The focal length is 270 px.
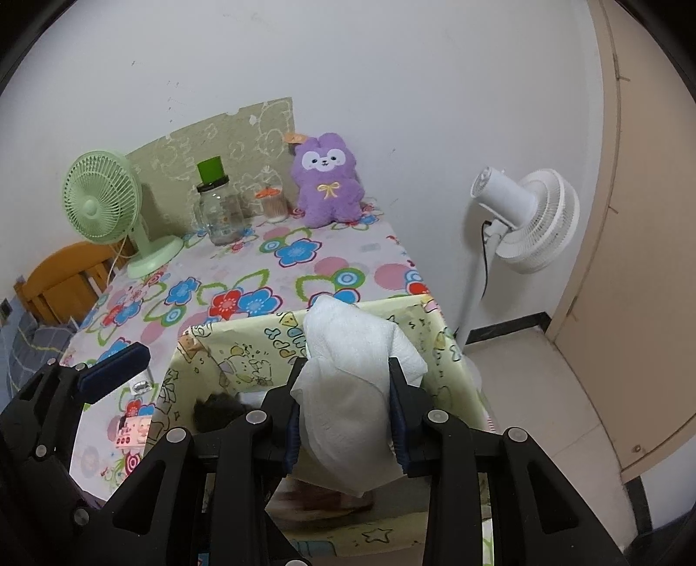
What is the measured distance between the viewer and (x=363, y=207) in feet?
1.89

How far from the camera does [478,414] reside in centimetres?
11.6

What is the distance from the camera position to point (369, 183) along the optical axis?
629 mm

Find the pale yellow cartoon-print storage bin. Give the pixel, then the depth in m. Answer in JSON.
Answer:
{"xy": [244, 348], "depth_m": 0.198}

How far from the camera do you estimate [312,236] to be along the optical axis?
49.9 centimetres

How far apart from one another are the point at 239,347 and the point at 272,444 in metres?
0.14

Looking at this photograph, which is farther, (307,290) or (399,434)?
(307,290)

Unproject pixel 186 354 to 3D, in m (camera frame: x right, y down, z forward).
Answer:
(-0.120, 0.042, 0.173)

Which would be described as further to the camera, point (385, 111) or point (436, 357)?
point (385, 111)

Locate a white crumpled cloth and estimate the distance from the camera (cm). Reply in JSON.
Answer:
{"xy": [353, 370], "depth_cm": 9.6}

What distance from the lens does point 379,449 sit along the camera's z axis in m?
0.08

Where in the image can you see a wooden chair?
(65, 278)

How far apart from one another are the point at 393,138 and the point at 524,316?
3.342ft

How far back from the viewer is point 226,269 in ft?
1.47

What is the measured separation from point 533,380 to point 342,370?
121.1cm

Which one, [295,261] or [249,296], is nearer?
[249,296]

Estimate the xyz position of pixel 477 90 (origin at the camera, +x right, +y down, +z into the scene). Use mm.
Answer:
(340, -536, 473)

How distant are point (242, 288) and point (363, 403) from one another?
0.35 metres

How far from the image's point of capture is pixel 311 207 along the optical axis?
1.657ft

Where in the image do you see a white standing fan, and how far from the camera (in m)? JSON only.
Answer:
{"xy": [522, 217], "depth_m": 0.510}

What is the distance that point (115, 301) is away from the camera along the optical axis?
426 millimetres
